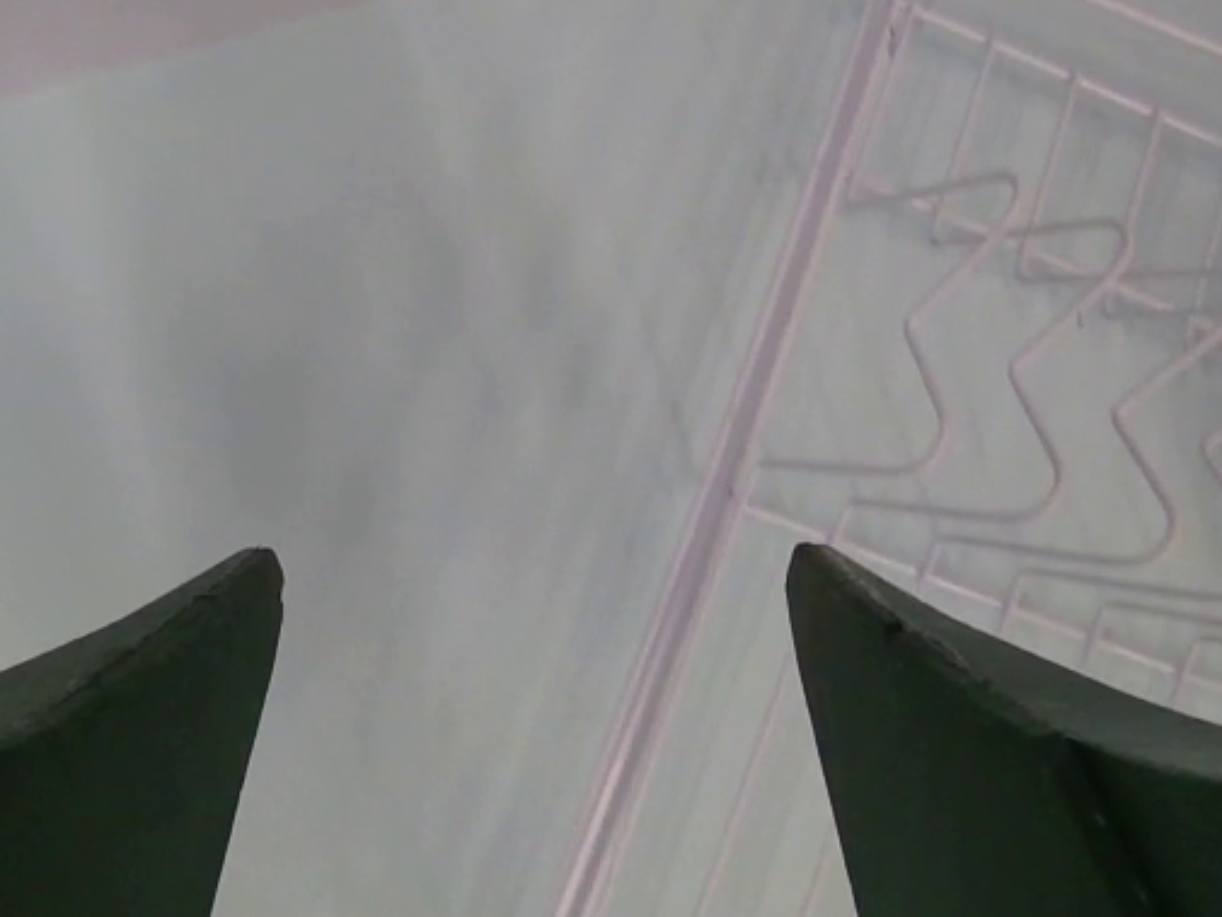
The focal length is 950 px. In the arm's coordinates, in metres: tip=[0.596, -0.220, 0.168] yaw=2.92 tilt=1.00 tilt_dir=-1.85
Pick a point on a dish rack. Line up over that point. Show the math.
Dish rack: at (1022, 388)
Where the gripper would land: (502, 550)
Gap right in the image ≈ 0.170 m
Gap up in the image ≈ 0.051 m
Image right, in the arm's axes = (cos(yaw), sin(yaw)) = (cos(2.92), sin(2.92)) = (-0.976, 0.220)
Image up, in the arm's axes = (-sin(yaw), cos(yaw)) = (-0.220, -0.976)
Move = gap right · image right + gap up · image up = 0.170 · (-0.976, 0.220) + 0.051 · (-0.220, -0.976) = (-0.177, -0.012) m
Goal = tip + move = (0.596, -0.220) + (-0.177, -0.012) = (0.419, -0.232) m
Length of the move = √((-0.177)² + (-0.012)²) = 0.177 m
Lined up to begin with (within 0.02 m)? 0.177 ≥ 0.02, so no
